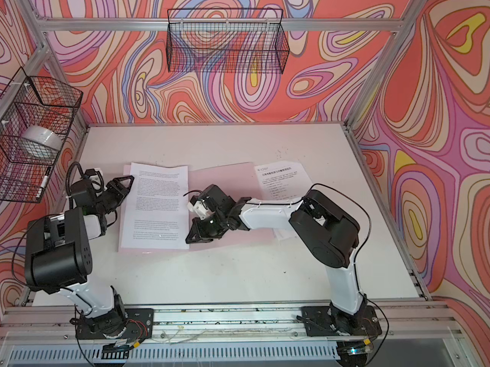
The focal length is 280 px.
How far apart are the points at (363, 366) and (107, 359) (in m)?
0.648
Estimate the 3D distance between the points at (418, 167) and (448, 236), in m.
0.211
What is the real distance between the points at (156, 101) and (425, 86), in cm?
94.1
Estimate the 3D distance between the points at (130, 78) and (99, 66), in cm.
12.0
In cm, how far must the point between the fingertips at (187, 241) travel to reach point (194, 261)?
6.7
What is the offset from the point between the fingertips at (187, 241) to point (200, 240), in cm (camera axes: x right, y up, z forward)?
4.4, 3.0, -8.8
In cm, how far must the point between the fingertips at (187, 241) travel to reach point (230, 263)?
15.2
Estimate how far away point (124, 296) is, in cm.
85.5
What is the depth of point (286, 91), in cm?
116.2
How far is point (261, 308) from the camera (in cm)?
78.0
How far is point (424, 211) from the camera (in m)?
0.855
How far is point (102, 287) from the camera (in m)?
0.625
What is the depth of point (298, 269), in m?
0.850
